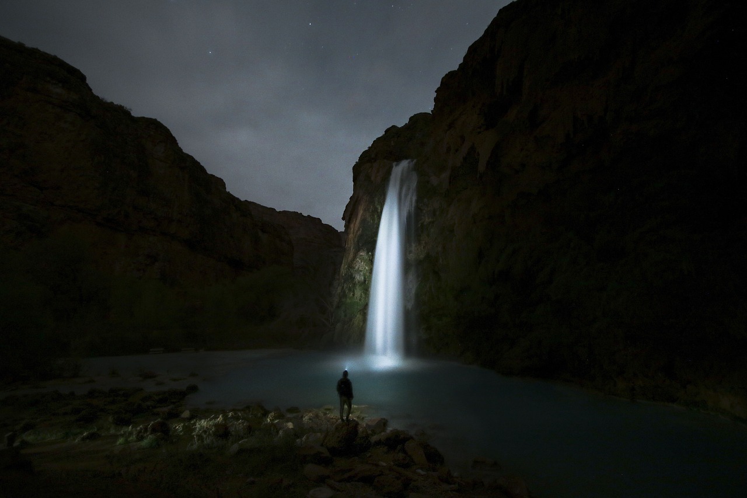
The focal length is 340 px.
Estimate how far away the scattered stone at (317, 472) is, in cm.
430.5
